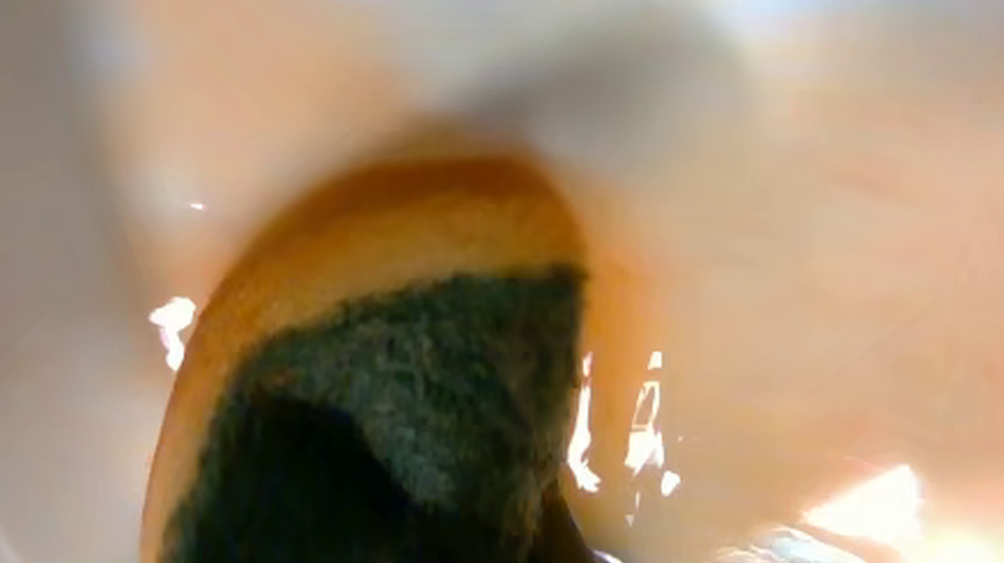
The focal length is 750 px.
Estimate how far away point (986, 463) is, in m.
0.091
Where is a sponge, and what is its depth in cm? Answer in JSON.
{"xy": [371, 414], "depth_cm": 8.3}
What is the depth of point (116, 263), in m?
0.090
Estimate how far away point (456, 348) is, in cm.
8.2
